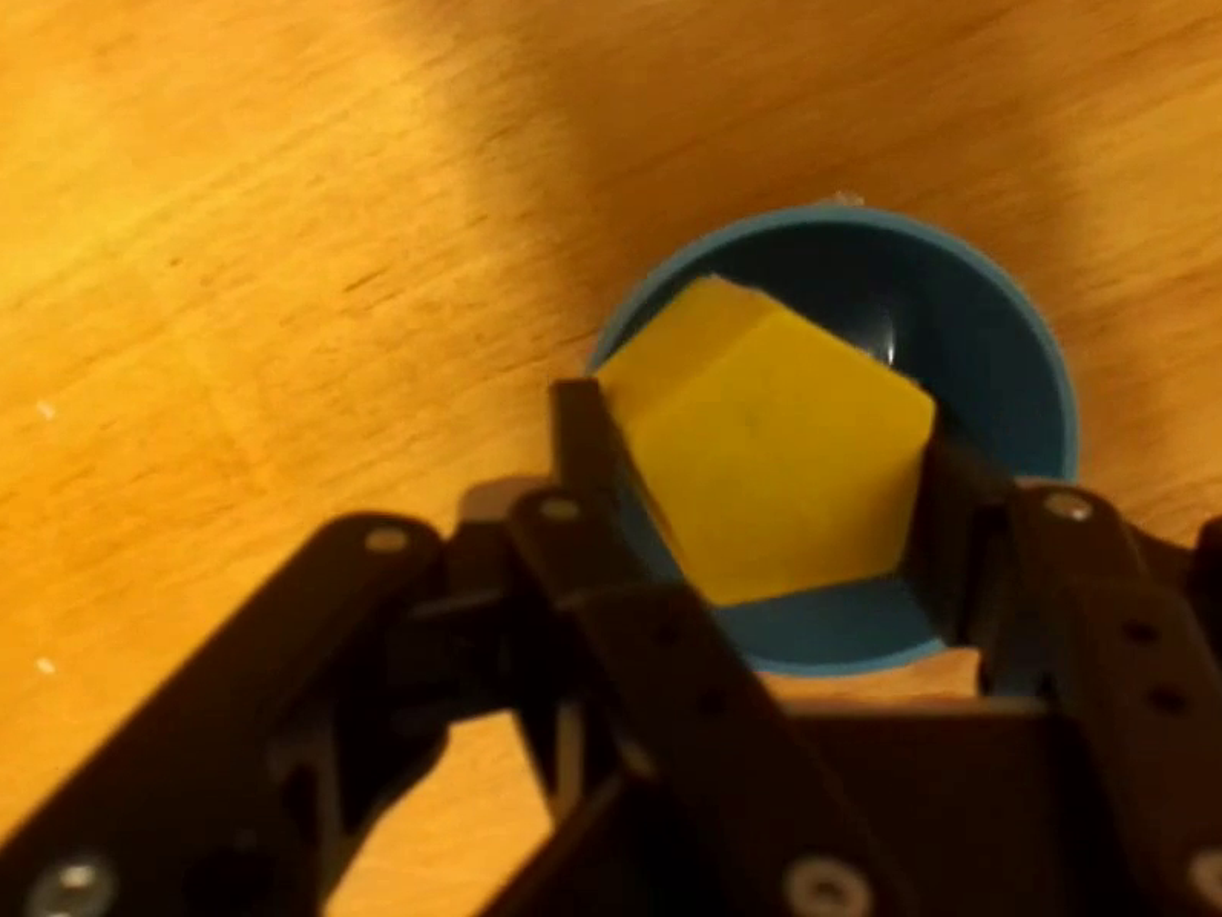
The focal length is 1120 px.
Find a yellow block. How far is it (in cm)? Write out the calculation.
Position in the image: (794, 465)
Endpoints: (642, 490), (911, 381)
Apparent size = √((911 - 642)² + (490 - 381)²) = 290 px
Physical size ≈ 3.9 cm
Depth = focal length × physical size / apparent size = 1120 × 3.9 / 290 = 15.1 cm
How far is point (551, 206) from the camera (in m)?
0.269
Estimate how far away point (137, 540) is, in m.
0.305
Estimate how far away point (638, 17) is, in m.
0.257
